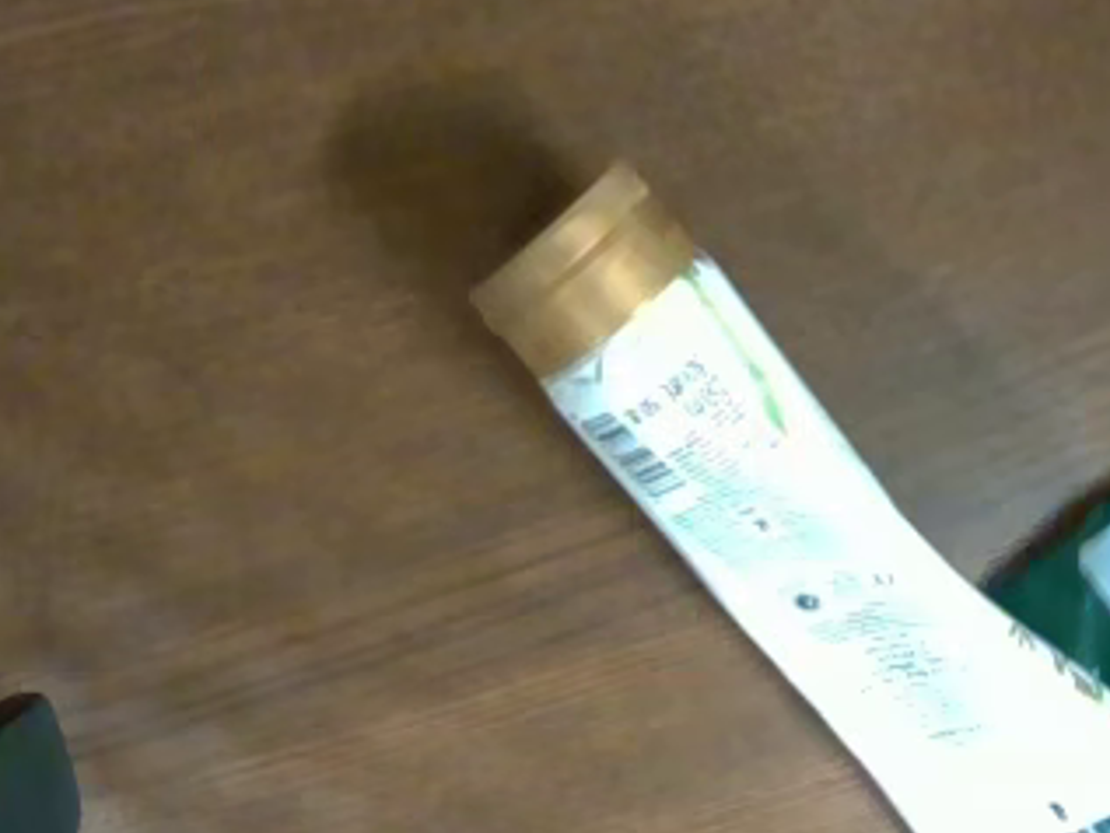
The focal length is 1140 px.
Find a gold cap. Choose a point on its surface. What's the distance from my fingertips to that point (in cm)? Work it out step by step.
Where the fingertips would meet: pixel (631, 755), depth ~ 9.5 cm
Gold cap: pixel (611, 257), depth ~ 23.9 cm
Forward = object depth - fingertip depth = 23.9 - 9.5 = 14.4 cm
Right of the fingertips ~ -0.6 cm
Down from the fingertips ~ -5.4 cm
Straight-line distance = sqrt(forward**2 + right**2 + down**2) = sqrt(14.4**2 + (-0.6)**2 + (-5.4)**2) = 15.4 cm
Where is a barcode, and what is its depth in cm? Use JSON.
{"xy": [649, 470], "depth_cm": 25.4}
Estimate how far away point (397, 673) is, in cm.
28.9
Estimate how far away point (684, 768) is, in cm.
30.4
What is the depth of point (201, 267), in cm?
27.2
